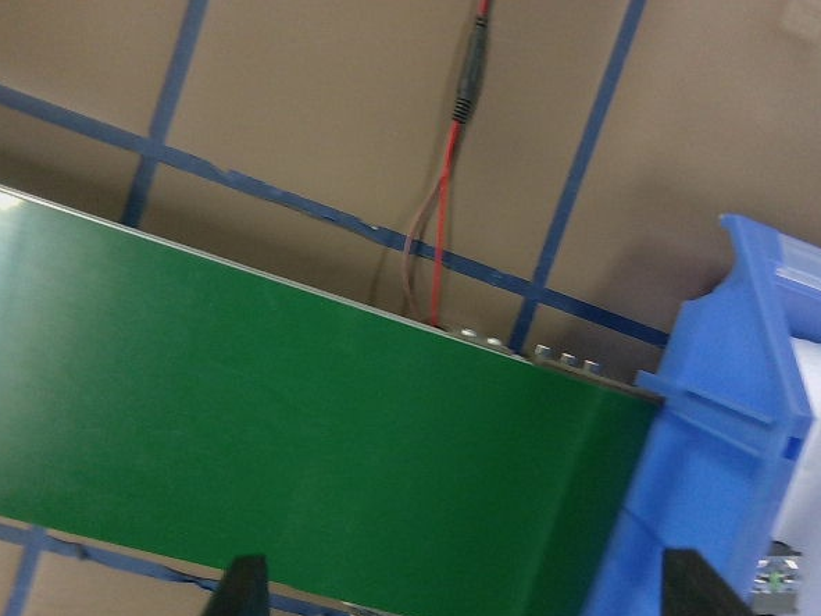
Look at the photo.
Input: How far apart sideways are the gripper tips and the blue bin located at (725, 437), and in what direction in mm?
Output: right 140 millimeters
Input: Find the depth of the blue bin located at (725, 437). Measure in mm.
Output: ~315 millimeters
